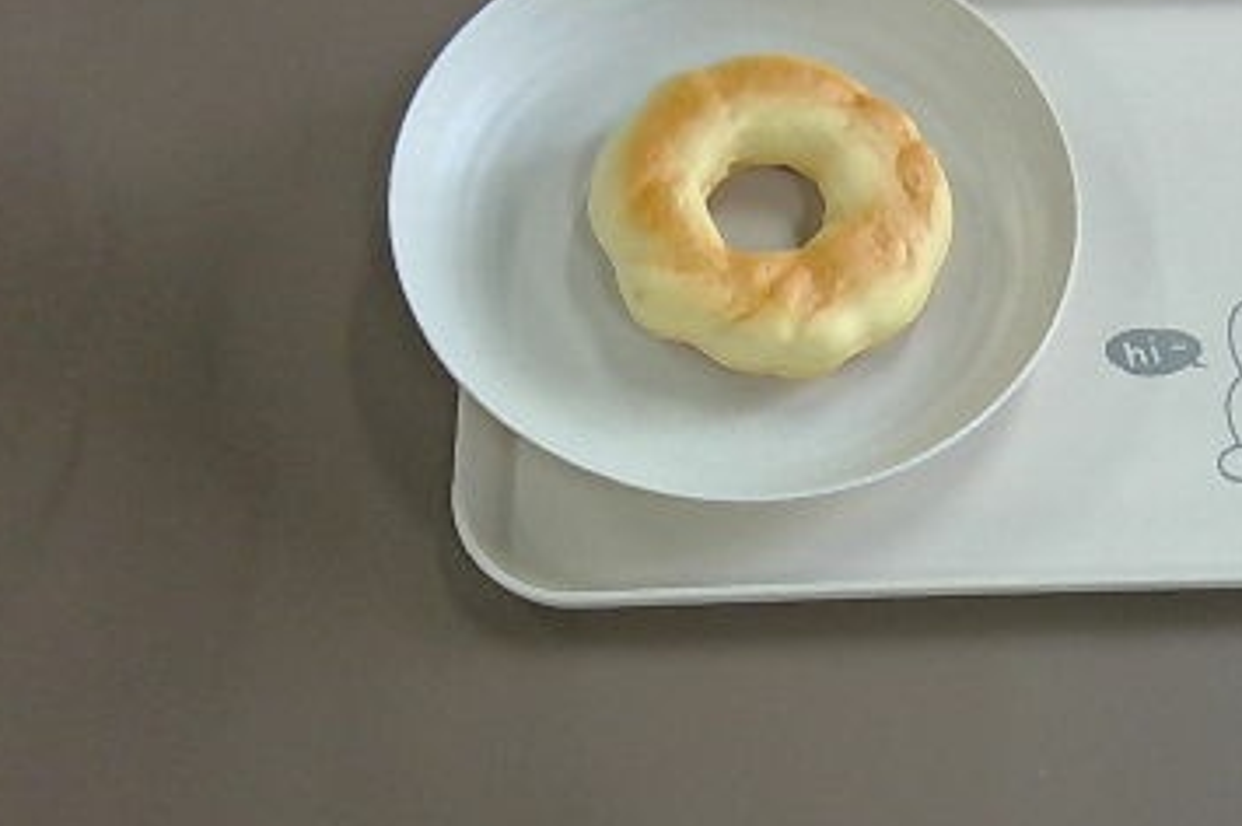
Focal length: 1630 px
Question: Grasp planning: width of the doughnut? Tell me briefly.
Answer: The span of the doughnut from edge to edge is 0.102 m.

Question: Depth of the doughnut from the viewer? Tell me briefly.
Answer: The doughnut appears at a camera distance of 0.450 m.

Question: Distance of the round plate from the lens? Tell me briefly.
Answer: The round plate appears at a camera distance of 0.479 m.

